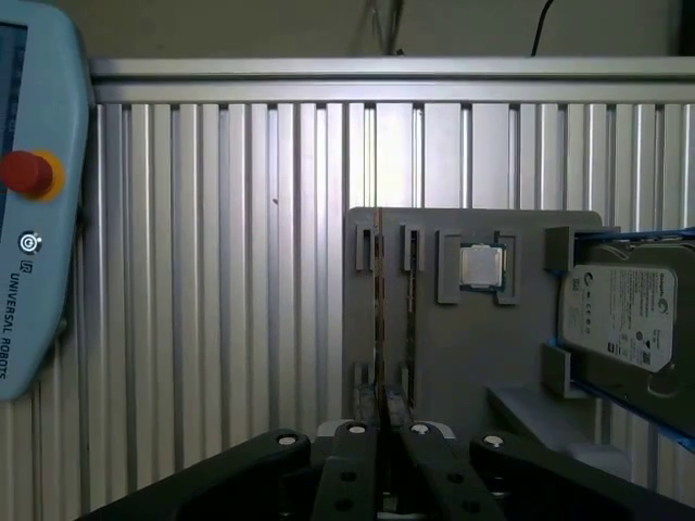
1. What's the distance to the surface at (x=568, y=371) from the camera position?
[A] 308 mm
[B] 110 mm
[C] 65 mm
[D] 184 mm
[A]
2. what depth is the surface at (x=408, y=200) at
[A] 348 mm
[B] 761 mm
[A]
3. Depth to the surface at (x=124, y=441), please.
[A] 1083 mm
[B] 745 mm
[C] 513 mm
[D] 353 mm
[D]
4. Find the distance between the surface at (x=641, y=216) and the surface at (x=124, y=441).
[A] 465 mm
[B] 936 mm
[A]
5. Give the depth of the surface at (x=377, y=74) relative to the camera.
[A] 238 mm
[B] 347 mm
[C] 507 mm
[B]
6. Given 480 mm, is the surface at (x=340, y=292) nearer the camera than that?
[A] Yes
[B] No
[A]
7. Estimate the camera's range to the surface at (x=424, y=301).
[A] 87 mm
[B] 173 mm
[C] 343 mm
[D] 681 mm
[C]
